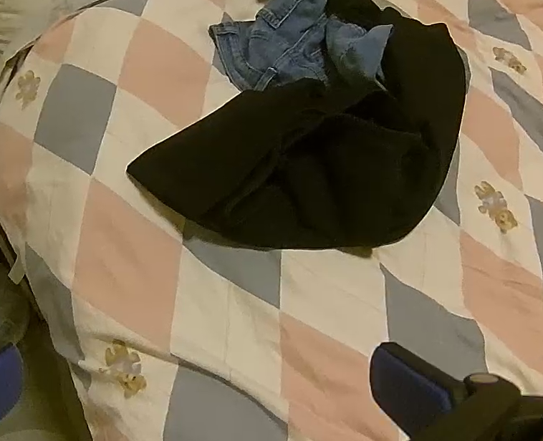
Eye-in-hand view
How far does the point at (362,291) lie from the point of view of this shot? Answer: 59.0 centimeters.
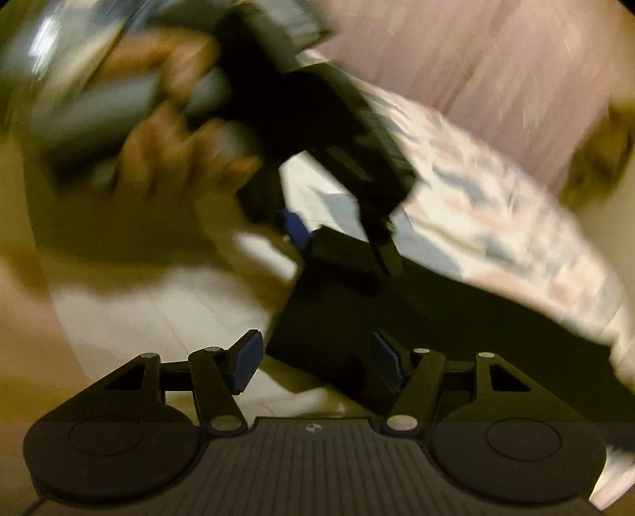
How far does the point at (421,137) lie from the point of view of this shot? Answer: 77.8 centimeters.
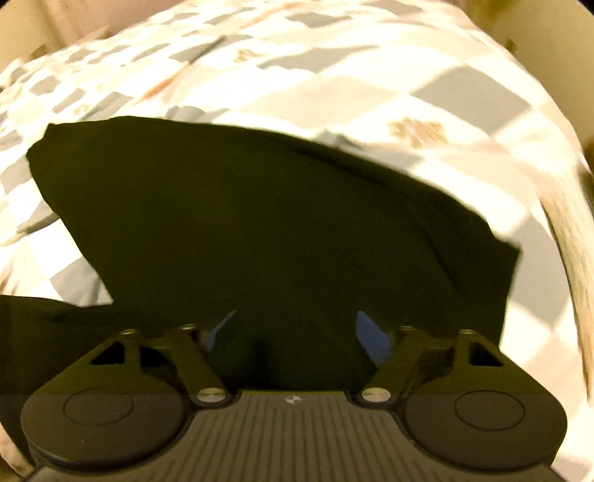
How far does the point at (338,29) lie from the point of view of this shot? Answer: 43.8 centimeters.
